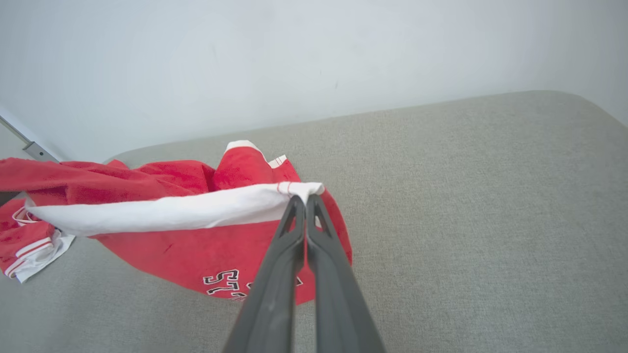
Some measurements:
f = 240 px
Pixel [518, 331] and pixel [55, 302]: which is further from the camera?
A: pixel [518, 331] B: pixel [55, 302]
B: pixel [55, 302]
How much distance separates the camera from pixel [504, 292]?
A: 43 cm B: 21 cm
B: 21 cm
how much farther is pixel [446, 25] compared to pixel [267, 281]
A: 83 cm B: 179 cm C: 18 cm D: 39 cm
D: 39 cm
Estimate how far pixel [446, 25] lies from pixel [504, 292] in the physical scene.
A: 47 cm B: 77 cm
A: 47 cm
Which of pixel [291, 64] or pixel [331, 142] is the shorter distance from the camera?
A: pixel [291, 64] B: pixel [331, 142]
B: pixel [331, 142]
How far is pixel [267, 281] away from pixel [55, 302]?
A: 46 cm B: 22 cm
A: 46 cm
